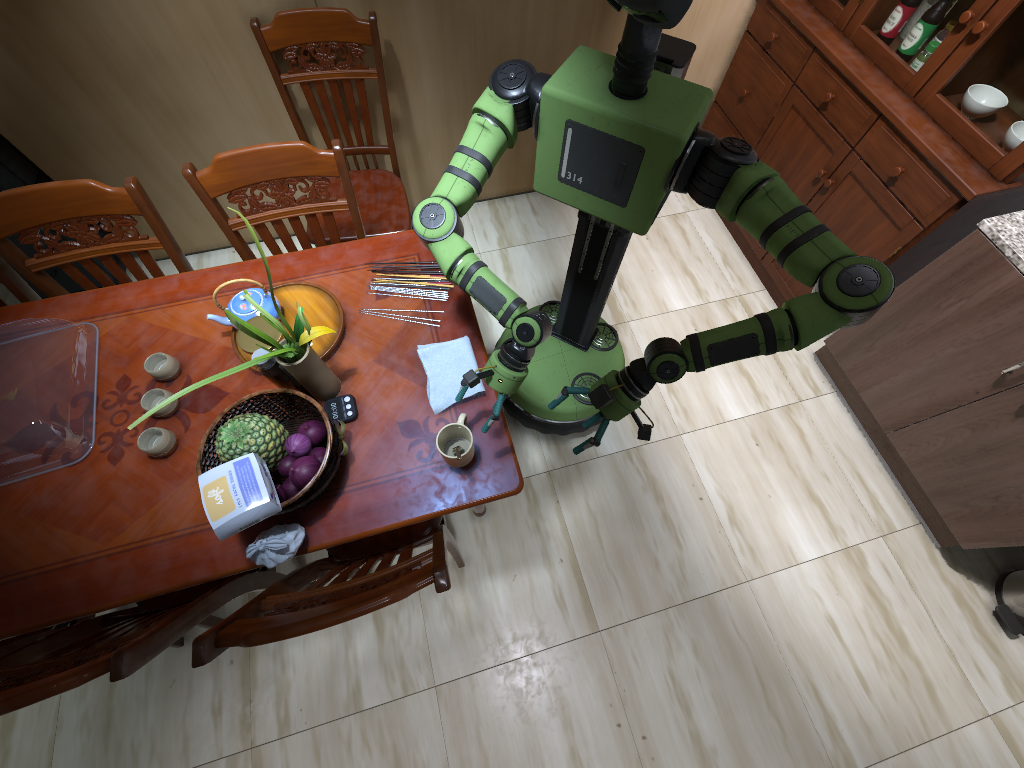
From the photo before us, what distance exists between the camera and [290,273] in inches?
47.41

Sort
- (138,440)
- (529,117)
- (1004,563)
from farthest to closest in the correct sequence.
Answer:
(1004,563)
(138,440)
(529,117)

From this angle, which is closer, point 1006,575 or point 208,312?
point 208,312

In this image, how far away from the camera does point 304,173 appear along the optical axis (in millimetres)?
1197

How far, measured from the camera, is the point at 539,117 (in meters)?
0.79

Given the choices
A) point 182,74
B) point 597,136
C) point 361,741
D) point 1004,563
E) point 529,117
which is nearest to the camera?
point 597,136

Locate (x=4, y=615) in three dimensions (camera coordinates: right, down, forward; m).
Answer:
(-1.013, 0.462, 0.839)

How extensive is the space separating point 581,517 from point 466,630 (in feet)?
1.93

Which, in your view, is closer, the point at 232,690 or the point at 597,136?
the point at 597,136

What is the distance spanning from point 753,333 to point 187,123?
214.6 centimetres

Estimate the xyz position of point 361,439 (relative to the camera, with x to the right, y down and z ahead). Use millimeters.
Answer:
(-360, 133, 1006)

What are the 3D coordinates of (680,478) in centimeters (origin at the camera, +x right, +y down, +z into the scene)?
(70.2, 39.3, 175.0)

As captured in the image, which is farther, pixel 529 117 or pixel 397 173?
pixel 397 173

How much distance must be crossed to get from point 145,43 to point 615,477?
2283 millimetres

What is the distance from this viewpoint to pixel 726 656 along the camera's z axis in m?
1.49

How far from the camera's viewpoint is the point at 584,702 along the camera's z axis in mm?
1425

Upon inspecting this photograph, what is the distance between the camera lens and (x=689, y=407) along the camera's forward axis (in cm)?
188.4

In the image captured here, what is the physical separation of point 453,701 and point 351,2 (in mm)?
2425

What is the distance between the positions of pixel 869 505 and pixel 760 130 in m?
1.71

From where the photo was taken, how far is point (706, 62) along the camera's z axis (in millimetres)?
2011

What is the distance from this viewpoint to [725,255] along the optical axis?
2.26m

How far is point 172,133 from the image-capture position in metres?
1.67

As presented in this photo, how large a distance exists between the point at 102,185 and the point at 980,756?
3.15 metres
